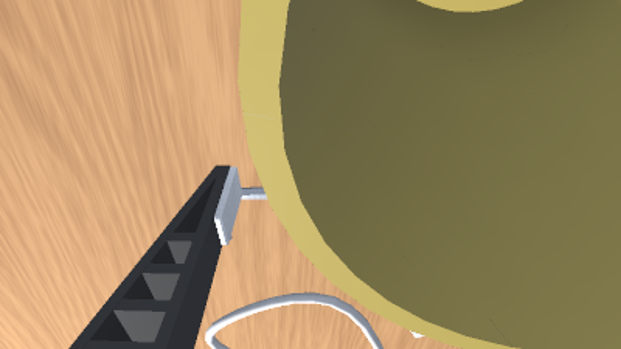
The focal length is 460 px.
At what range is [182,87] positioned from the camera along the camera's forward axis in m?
0.167

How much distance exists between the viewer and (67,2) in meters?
0.149

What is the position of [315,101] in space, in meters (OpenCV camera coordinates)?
(0.001, -0.008, 0.052)

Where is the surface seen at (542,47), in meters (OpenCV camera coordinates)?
(0.058, -0.032, 0.107)

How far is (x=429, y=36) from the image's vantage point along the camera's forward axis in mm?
115

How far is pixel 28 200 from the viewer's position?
0.221 meters

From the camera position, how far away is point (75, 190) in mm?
212

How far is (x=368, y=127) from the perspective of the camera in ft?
0.229

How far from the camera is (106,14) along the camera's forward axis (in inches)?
5.90

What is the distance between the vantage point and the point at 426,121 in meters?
0.086

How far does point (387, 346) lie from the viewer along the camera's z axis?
11.35 inches
